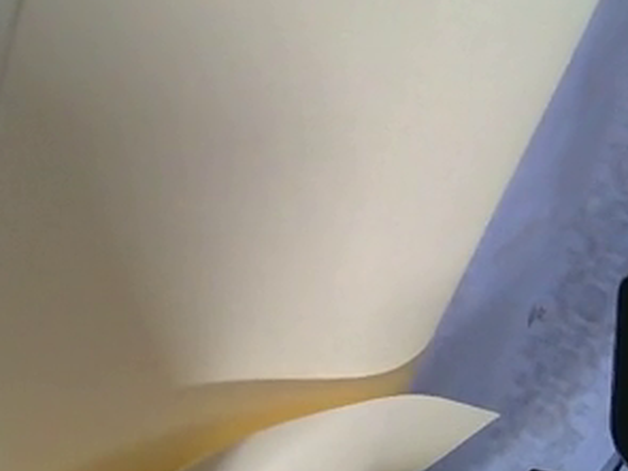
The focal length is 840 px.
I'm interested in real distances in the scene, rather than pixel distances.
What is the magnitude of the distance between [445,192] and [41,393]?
69 mm

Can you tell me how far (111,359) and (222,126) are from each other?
23mm

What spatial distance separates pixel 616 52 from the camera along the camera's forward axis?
6.68 inches

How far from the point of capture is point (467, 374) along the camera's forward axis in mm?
182

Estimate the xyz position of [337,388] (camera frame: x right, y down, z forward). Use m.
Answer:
(0.003, 0.022, 0.120)

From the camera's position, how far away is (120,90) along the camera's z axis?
62mm

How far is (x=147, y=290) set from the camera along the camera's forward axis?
0.244 feet

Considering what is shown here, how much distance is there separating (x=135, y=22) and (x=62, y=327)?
25 mm

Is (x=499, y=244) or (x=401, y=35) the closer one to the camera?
(x=401, y=35)

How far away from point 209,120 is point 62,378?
25mm

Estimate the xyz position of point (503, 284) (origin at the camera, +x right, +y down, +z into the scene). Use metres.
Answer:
(0.038, 0.010, 0.174)

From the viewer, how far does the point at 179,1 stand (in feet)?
0.21

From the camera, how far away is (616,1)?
0.15m

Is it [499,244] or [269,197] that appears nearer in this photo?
[269,197]

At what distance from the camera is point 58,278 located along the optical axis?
0.07 meters

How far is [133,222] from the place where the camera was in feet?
0.23

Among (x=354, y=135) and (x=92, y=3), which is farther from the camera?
(x=354, y=135)
